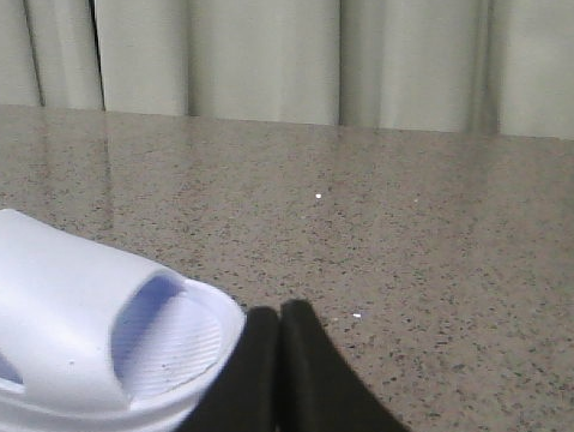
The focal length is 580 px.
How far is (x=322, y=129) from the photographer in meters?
0.619

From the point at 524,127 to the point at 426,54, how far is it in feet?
0.427

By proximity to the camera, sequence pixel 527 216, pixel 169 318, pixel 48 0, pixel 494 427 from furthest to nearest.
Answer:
pixel 48 0 > pixel 527 216 > pixel 169 318 > pixel 494 427

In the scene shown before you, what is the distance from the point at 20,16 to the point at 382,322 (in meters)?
0.554

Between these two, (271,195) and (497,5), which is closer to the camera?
(271,195)

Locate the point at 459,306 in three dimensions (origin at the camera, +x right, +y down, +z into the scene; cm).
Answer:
(9.0, 4.7, 31.2)

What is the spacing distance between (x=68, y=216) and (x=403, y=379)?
0.254 m

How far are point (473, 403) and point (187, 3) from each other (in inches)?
20.44

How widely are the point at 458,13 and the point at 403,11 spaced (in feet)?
0.181

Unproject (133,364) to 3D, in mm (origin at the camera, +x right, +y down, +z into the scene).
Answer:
(-60, 57, 231)

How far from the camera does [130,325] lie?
0.813ft

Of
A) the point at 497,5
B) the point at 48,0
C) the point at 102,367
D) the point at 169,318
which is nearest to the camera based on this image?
the point at 102,367

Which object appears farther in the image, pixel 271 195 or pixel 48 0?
pixel 48 0

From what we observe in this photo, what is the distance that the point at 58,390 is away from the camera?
0.673 ft

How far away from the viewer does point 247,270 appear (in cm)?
33.9

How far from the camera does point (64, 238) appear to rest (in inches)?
10.37

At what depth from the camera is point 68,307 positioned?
0.219m

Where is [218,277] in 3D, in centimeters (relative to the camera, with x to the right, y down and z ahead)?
(-3.8, 3.5, 33.1)

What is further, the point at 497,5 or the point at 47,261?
the point at 497,5

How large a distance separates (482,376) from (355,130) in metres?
0.390

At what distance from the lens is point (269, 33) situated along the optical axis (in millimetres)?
618

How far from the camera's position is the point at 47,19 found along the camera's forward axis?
0.637 metres

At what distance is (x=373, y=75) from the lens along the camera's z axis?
624mm
